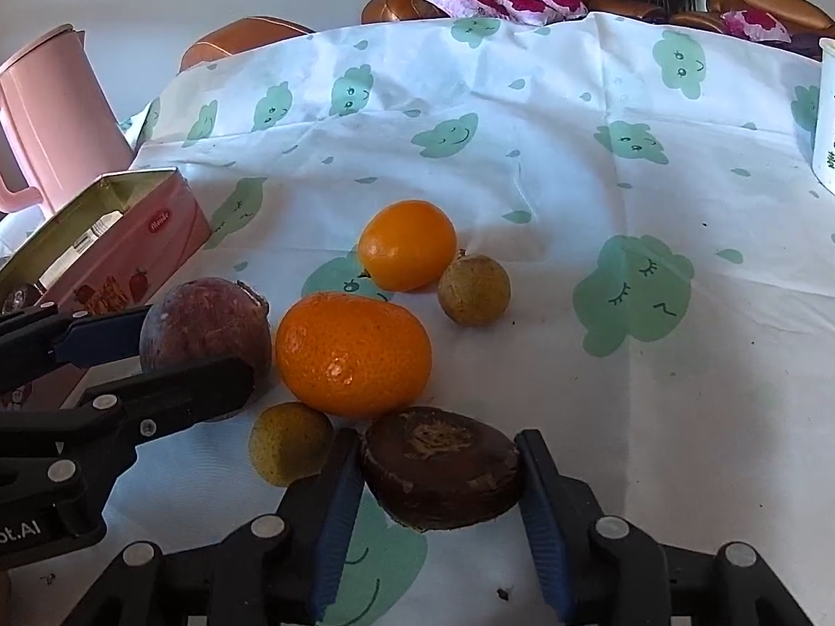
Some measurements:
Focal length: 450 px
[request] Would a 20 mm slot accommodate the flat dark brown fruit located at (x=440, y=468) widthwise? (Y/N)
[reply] N
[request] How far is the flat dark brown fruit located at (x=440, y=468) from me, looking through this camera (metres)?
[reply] 0.099 m
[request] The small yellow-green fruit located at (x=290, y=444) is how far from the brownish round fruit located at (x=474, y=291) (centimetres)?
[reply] 7.8 cm
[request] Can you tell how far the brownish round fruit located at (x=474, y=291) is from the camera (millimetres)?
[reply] 153 mm
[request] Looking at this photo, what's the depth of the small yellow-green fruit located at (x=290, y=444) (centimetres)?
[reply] 12.1 cm
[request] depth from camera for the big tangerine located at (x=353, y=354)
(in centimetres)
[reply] 11.8 cm
